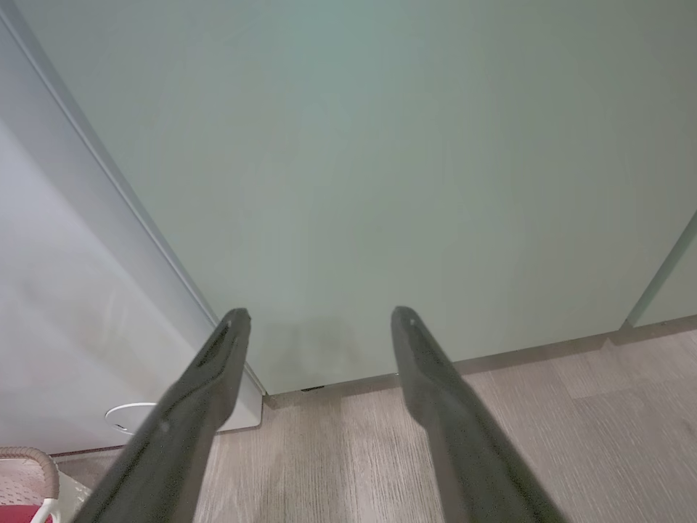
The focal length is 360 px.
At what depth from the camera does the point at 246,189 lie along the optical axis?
237mm

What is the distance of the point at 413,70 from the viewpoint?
0.206m

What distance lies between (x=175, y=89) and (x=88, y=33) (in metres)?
0.045

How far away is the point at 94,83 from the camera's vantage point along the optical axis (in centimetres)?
18.1

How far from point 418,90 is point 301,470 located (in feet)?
1.480

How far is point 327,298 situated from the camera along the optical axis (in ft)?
1.054

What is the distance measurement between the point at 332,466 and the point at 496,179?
1.291 ft

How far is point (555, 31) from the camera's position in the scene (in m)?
0.206

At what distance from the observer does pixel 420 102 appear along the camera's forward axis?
21.9 centimetres

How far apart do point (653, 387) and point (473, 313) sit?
31.3 cm

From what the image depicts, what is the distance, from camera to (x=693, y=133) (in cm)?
26.4

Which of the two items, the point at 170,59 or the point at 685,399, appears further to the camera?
the point at 685,399

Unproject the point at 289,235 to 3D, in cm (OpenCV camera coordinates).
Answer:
(-4.4, -1.9, 26.7)

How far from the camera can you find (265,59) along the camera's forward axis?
19.0 cm

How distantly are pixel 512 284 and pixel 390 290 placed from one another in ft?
0.390

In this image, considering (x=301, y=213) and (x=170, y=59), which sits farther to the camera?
(x=301, y=213)

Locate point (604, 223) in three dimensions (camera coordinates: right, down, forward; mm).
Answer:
(213, -31, 312)

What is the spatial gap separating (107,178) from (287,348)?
0.736 feet

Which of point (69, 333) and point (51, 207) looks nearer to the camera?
point (51, 207)

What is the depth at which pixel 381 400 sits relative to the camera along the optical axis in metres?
0.503

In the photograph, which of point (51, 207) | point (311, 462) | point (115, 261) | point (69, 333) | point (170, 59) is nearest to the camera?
point (170, 59)

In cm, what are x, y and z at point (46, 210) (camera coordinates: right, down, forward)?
(-18.9, -3.3, 20.7)

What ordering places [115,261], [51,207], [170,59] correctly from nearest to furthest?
[170,59] → [51,207] → [115,261]
